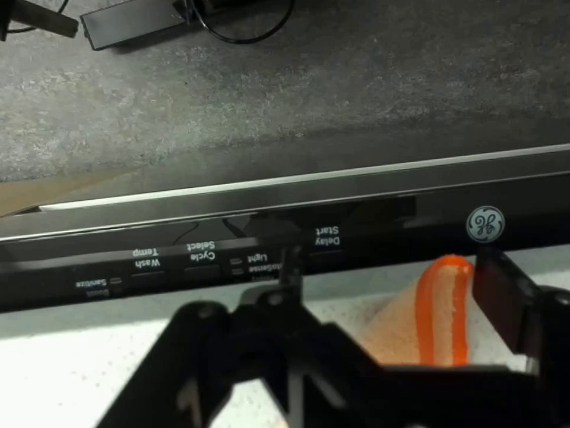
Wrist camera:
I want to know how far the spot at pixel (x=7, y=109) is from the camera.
1075 mm

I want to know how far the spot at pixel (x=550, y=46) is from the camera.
983 mm

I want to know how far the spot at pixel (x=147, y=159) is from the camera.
1093 mm

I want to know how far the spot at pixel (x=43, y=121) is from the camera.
1079 mm

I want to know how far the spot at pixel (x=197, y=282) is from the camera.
242 mm

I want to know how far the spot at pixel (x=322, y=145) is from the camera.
1037 mm

